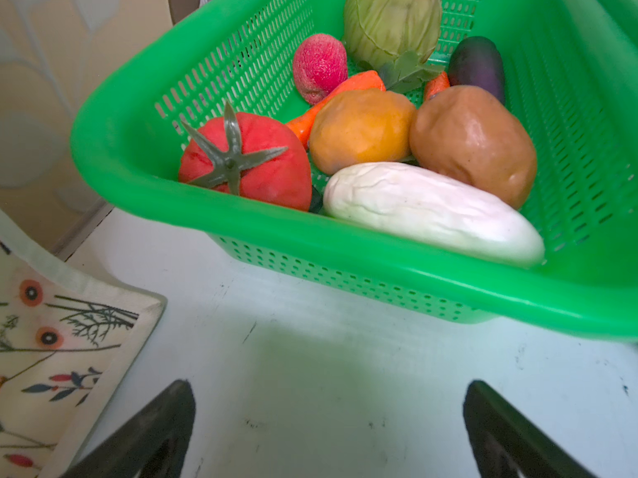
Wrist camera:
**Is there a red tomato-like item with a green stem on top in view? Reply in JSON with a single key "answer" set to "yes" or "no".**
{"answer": "yes"}

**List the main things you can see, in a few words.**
Basket, produce, floral cloth, white surface, gripper tips

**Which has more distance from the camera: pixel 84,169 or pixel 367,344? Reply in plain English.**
That would be pixel 367,344.

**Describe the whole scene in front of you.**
A green plastic basket with perforated sides sits on a scuffed white surface and holds an assortment of fake-looking fruits and vegetables. A cream cloth with a floral print lies at the left. The two dark tips of your gripper show at the bottom of the view.

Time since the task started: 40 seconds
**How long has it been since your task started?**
It has been 40 seconds since the task started.

